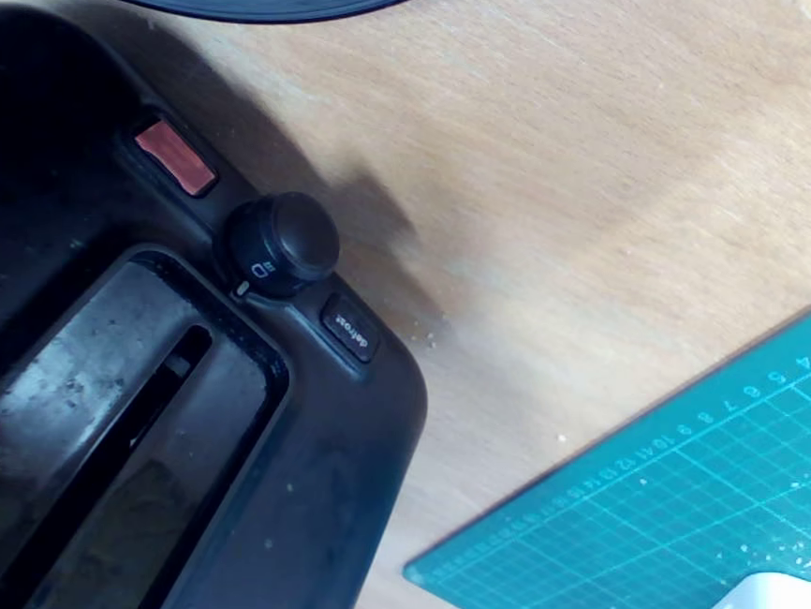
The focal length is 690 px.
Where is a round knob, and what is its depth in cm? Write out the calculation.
Location: (284, 242)
Endpoints: (231, 258), (336, 231)
Size in pixels = √((336 - 231)² + (258 - 231)²) = 108 px
Physical size ≈ 4.0 cm
Depth = focal length × physical size / size in pixels = 690 × 4.0 / 108 = 25.6 cm
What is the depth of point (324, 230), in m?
0.272
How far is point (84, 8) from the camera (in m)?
0.296
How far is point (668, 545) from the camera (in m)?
0.432
